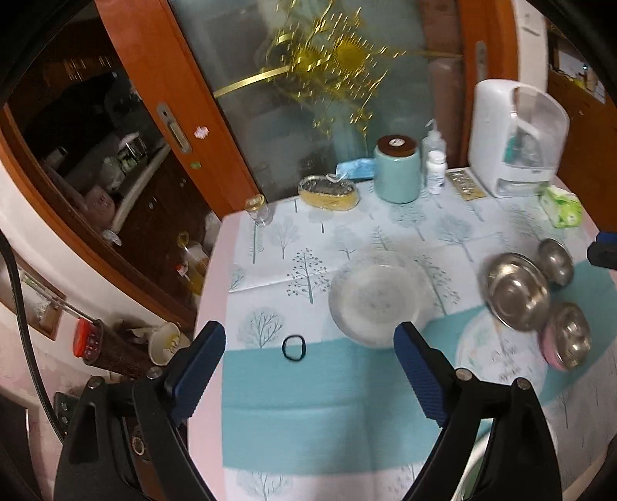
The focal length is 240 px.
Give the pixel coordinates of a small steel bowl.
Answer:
(555,260)

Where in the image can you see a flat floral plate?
(501,357)

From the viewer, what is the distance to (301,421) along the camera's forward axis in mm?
321

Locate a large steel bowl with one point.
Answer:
[517,295]

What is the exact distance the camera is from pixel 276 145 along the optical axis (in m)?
0.509

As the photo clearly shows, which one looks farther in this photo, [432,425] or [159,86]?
[159,86]

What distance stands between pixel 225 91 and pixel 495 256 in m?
0.671

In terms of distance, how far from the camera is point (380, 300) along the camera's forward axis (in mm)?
413

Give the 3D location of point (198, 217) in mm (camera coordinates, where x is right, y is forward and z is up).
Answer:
(-797, 1590, 318)

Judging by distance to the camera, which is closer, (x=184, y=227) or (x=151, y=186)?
(x=151, y=186)

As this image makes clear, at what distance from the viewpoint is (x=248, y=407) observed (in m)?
0.353

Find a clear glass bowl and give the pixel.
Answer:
(376,299)

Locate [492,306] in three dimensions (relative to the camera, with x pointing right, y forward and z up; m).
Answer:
(0.337, 0.328, -0.083)

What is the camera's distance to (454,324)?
34.6 centimetres

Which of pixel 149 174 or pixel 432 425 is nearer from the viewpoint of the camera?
pixel 432 425

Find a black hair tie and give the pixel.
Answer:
(294,348)

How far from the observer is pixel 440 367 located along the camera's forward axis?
2.93 inches

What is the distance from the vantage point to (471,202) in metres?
0.480

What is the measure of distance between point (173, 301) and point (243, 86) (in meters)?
1.098

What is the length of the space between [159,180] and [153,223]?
1.013ft

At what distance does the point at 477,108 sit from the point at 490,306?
19.09 inches

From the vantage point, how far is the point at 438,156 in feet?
1.486
